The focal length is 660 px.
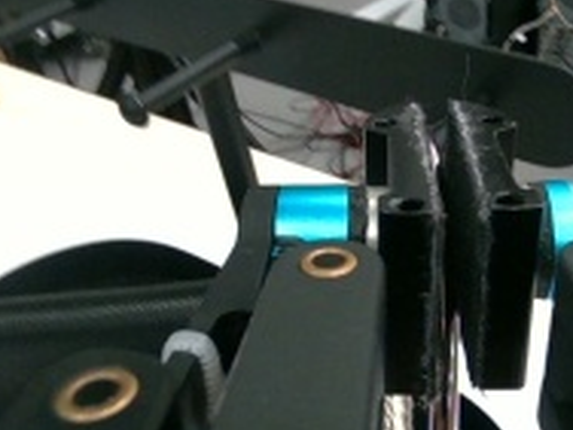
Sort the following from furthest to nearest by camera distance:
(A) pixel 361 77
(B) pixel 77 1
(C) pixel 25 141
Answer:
(C) pixel 25 141, (B) pixel 77 1, (A) pixel 361 77

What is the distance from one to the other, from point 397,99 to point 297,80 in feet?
0.10

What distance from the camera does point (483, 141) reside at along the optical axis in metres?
0.10

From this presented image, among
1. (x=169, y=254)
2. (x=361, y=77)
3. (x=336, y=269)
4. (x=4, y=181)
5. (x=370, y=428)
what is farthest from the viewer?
(x=4, y=181)

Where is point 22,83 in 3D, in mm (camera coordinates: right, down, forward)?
(-225, -115, 609)

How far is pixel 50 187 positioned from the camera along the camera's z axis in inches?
18.55

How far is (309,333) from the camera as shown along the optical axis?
6.4cm

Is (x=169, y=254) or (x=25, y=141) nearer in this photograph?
(x=169, y=254)

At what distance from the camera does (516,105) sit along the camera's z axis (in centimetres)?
13.5

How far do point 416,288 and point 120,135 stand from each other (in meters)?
0.45

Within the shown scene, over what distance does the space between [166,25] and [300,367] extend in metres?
0.15

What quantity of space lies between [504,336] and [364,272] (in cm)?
2.8

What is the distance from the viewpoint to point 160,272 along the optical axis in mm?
370

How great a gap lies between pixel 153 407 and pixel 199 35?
0.472 ft

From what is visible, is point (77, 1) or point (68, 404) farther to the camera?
point (77, 1)

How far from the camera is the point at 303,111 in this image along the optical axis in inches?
64.80

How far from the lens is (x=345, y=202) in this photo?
0.308 feet

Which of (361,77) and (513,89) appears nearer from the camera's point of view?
(513,89)

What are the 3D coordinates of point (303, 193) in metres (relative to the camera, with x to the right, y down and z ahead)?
(0.003, -0.003, 0.097)

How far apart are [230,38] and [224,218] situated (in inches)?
9.49

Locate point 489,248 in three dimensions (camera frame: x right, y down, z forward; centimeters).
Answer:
(2.6, 0.4, 8.4)

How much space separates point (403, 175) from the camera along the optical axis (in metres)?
0.09

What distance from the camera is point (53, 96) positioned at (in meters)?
0.58
